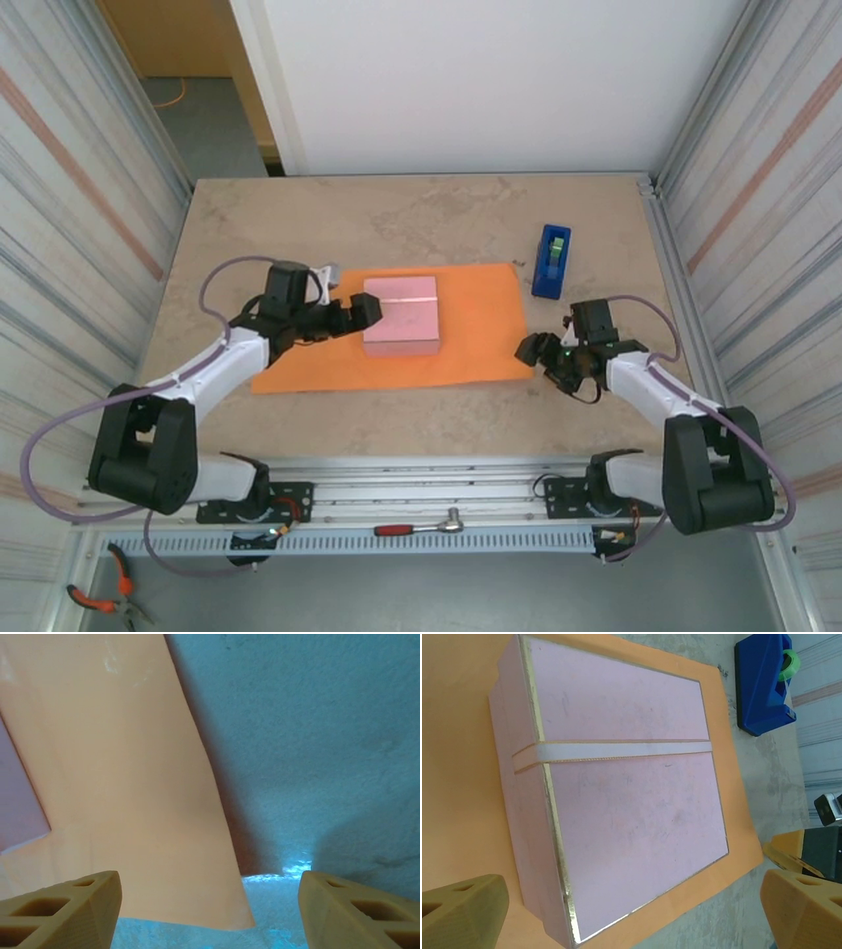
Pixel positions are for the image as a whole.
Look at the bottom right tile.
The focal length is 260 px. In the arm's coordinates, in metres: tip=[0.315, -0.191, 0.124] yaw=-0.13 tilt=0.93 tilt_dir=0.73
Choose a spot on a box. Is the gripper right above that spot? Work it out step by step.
Box: pixel (625, 798)
Spot straight below the gripper: (578, 873)
Offset right in the image ~ 0.028 m
Offset up in the image ~ 0.039 m
Image right, in the arm's axes = (cos(yaw), sin(yaw)) = (cos(-0.13), sin(-0.13)) = (0.992, -0.130)
Image up, in the arm's axes = (-sin(yaw), cos(yaw)) = (0.130, 0.992)
Move = offset right * image right + offset up * image up = 0.028 * (0.992, -0.130) + 0.039 * (0.130, 0.992) = (0.033, 0.035) m
New position = tip + move = (0.315, -0.191) + (0.033, 0.035) = (0.348, -0.156) m
Distance to move = sqrt(0.033**2 + 0.035**2) = 0.048 m
Lined up (within 0.02 m)? 0.048 >= 0.02, so no
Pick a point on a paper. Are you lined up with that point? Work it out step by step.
Paper: pixel (461, 765)
Spot straight below the gripper: (578, 873)
Offset right in the image ~ -0.045 m
Offset up in the image ~ 0.060 m
Image right, in the arm's axes = (cos(yaw), sin(yaw)) = (cos(-0.13), sin(-0.13)) = (0.992, -0.130)
Image up, in the arm's axes = (-sin(yaw), cos(yaw)) = (0.130, 0.992)
Move = offset right * image right + offset up * image up = -0.045 * (0.992, -0.130) + 0.060 * (0.130, 0.992) = (-0.037, 0.065) m
New position = tip + move = (0.315, -0.191) + (-0.037, 0.065) = (0.278, -0.126) m
Distance to move = sqrt((-0.037)**2 + 0.065**2) = 0.075 m
Lined up (within 0.02 m)? 0.075 >= 0.02, so no
